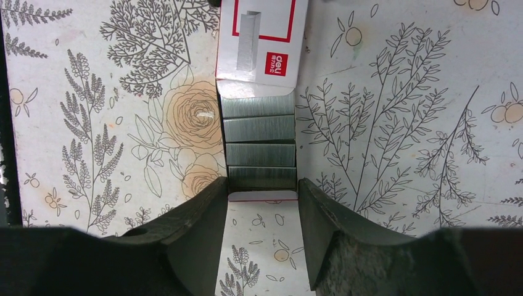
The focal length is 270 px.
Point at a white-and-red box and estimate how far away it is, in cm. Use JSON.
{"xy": [262, 24], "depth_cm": 11.8}
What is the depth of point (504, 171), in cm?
14.6
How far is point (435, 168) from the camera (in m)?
0.147
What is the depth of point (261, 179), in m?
0.142
